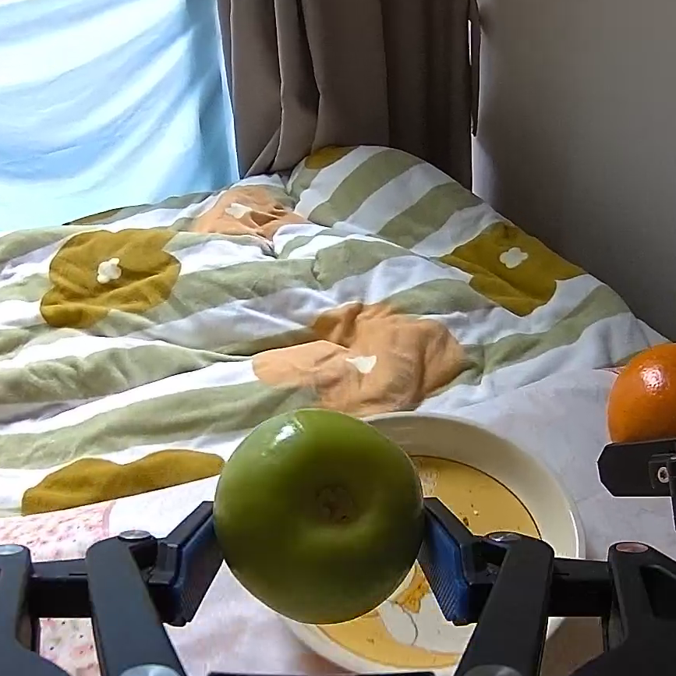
Operator: When you look at this photo, can you tell me which of the two, the bowl at pixel (483, 475) or the green apple at pixel (319, 521), is positioned farther away from the camera that took it?
A) the bowl
B) the green apple
Robot: A)
Operator: How far apart are the green apple at pixel (319, 521) and the blue sheet at pixel (54, 105) in real space, point to point?
A) 101.7 centimetres
B) 145.7 centimetres
Robot: B)
Operator: To grasp the green apple at pixel (319, 521), what opening width is needed?
A) 1.2 centimetres
B) 0.6 centimetres
C) 2.3 centimetres
D) 4.6 centimetres
Robot: D)
